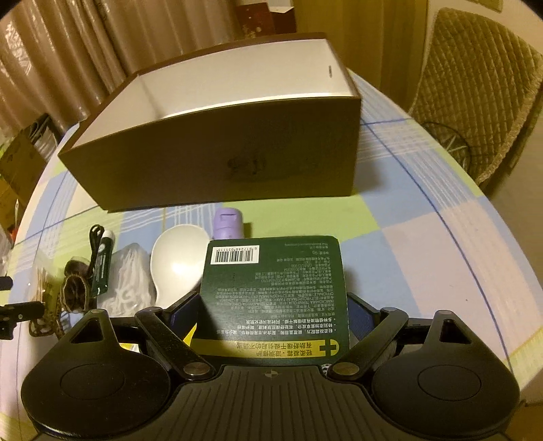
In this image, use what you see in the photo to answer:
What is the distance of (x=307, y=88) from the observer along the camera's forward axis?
379mm

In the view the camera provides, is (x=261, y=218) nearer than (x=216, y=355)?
No

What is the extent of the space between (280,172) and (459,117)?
2.345 feet

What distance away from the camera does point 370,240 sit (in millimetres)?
228

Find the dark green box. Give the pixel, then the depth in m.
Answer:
(275, 288), 0.124 m

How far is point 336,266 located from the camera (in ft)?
0.414

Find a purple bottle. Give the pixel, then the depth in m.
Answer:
(228, 224), 0.231 m

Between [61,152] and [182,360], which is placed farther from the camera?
[61,152]

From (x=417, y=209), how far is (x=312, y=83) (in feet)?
0.915

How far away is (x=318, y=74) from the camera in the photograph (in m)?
0.354

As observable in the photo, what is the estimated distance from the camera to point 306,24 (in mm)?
528

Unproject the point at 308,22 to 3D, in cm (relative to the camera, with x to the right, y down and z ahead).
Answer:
(10.9, -60.0, 52.3)

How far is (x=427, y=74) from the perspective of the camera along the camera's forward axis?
60.1cm

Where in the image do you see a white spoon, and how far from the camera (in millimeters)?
(176, 257), 224 millimeters

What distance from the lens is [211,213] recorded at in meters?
0.278

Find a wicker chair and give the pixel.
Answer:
[475, 101]

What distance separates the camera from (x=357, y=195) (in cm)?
25.9

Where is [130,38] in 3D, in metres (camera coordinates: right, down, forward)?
(-0.775, -1.090, 0.923)

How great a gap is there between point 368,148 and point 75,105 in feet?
5.485

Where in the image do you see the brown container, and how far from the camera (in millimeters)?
(221, 163), 231 millimeters

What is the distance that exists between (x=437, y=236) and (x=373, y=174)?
0.343 feet

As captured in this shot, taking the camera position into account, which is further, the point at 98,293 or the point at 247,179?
the point at 247,179
